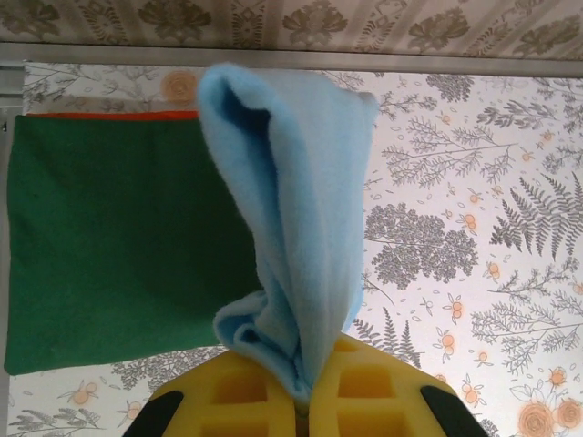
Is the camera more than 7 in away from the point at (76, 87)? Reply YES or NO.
YES
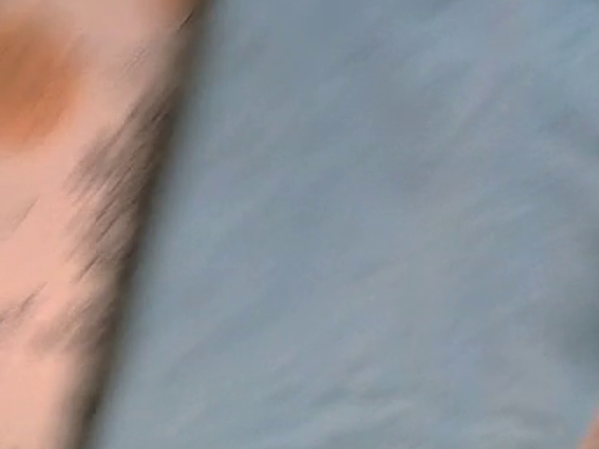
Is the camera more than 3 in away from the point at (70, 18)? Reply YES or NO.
YES
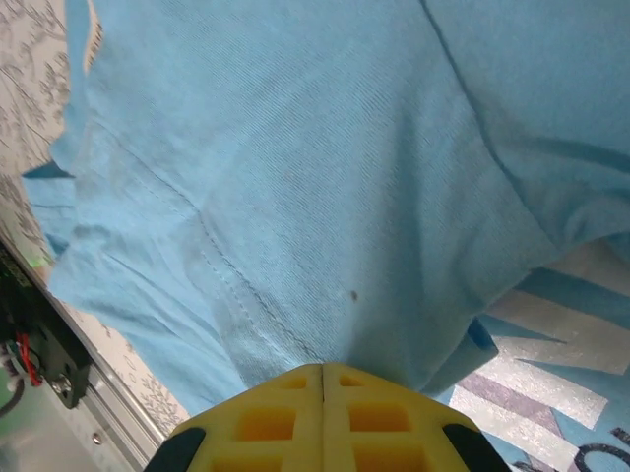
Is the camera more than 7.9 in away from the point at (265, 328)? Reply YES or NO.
NO
